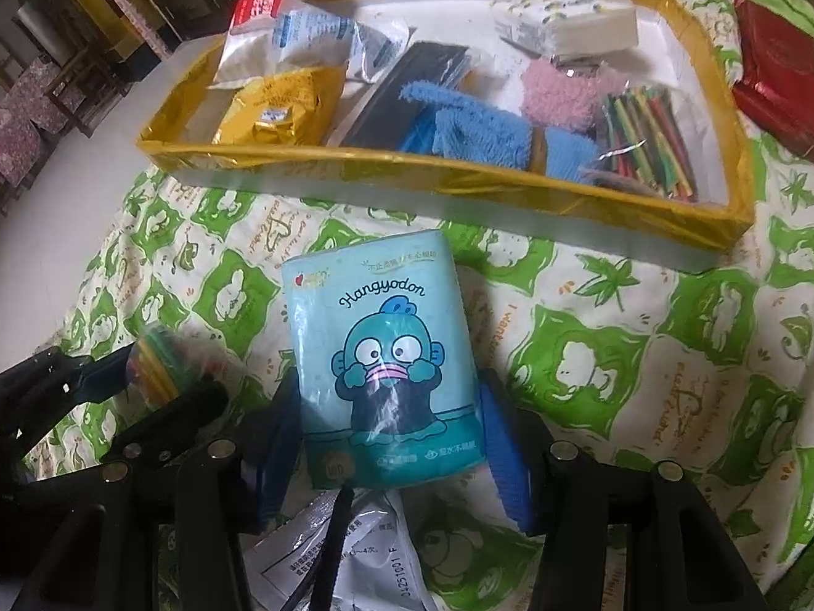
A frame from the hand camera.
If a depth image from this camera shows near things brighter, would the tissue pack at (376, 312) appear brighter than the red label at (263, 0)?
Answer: yes
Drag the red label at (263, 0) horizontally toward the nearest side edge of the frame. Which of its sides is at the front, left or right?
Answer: left
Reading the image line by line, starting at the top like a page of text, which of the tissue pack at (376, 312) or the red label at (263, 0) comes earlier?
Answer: the red label
